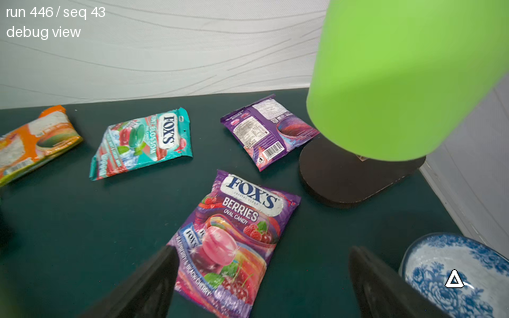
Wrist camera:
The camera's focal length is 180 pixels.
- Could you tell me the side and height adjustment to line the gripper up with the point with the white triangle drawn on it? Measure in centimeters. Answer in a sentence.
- The horizontal and vertical correction to target the point with the white triangle drawn on it is 20.2cm to the right and 10.2cm down.
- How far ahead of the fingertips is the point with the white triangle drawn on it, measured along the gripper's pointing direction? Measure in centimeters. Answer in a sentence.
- In the gripper's forward direction, the gap from the tips to the point with the white triangle drawn on it measures 5.2cm.
